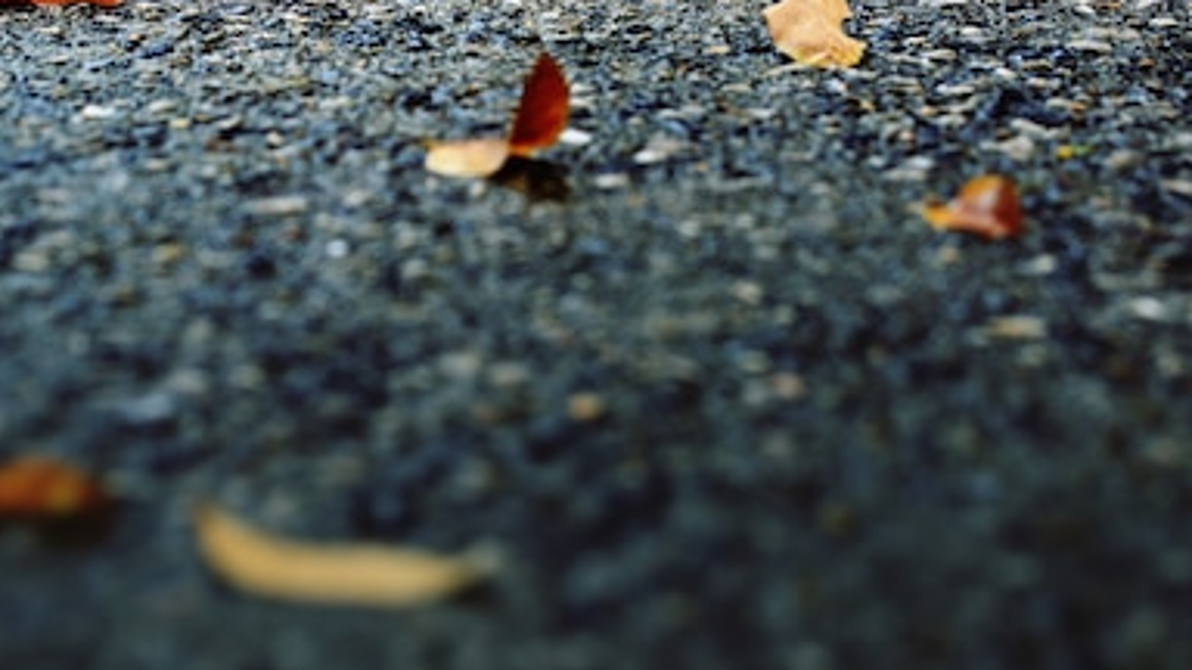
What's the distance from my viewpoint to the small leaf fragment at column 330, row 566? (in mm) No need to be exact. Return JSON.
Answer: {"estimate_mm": 462}
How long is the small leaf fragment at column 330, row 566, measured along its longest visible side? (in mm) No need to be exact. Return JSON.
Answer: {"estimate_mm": 50}
